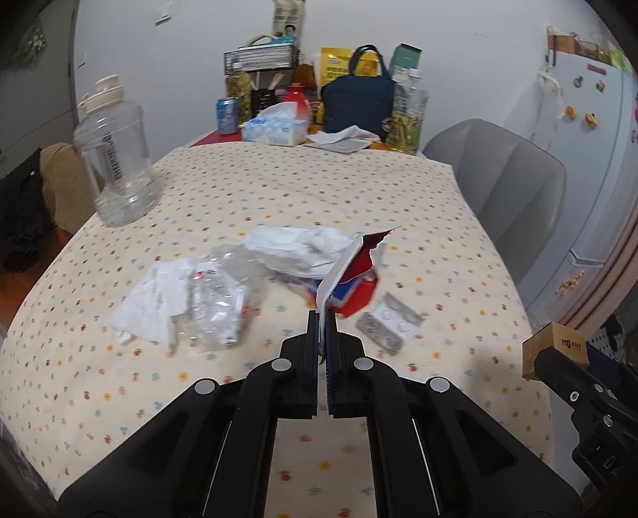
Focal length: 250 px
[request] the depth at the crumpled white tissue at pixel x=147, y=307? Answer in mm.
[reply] Close to 167 millimetres.
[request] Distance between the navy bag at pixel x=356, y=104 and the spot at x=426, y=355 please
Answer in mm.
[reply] Somewhere around 622 millimetres.
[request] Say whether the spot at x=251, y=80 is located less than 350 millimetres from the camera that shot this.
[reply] no
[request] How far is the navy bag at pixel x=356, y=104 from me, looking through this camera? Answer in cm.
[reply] Approximately 56.3 centimetres.
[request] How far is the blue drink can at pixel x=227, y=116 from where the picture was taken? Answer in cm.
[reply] About 58.5 centimetres from the camera.
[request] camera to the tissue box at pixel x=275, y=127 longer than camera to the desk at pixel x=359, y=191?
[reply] yes
